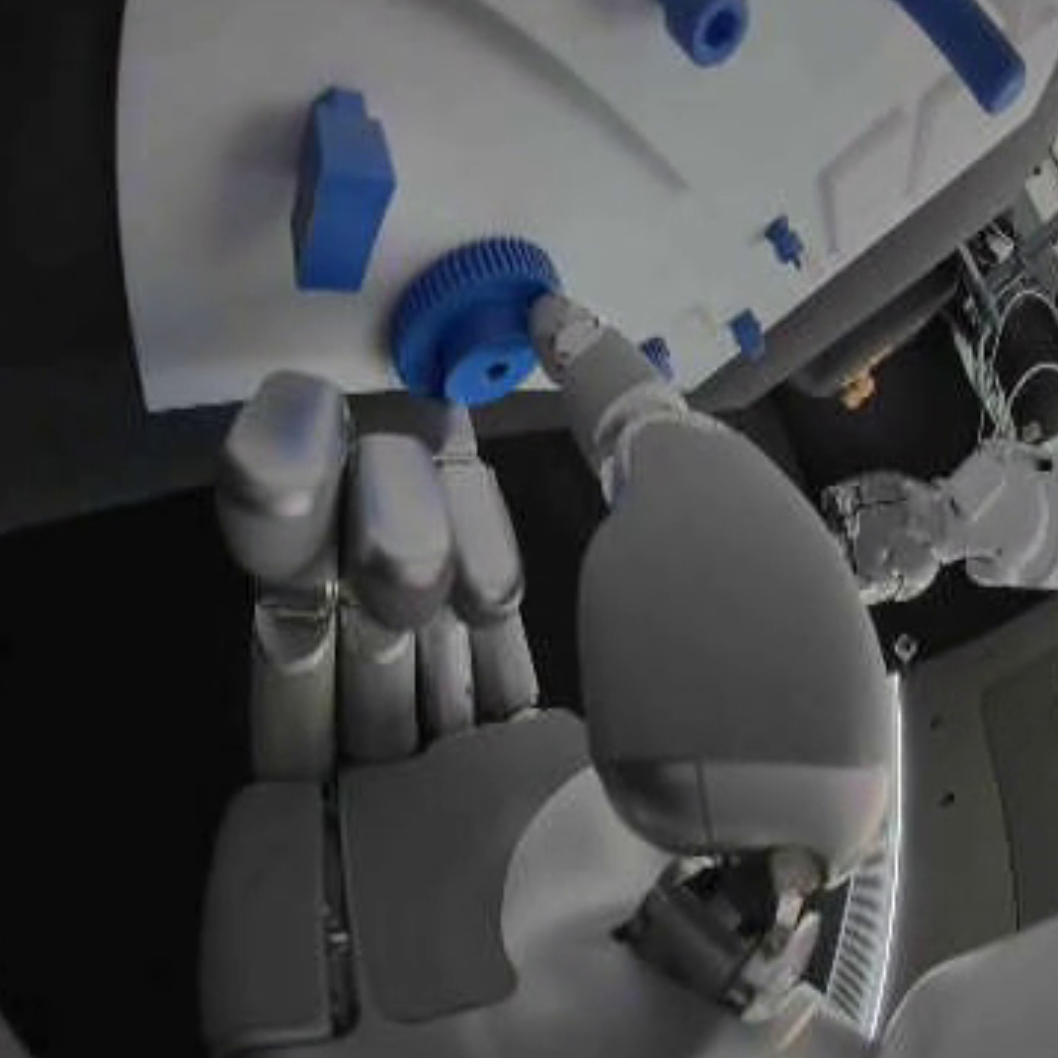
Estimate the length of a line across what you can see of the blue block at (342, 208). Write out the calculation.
Real span: about 3.1 cm
Edge pixels: (331, 292), (358, 92)
Span in pixels = sqrt((358 - 331)^2 + (292 - 92)^2) = 202 px
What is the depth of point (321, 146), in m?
0.047
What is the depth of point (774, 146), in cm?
10.5
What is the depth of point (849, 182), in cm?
13.1
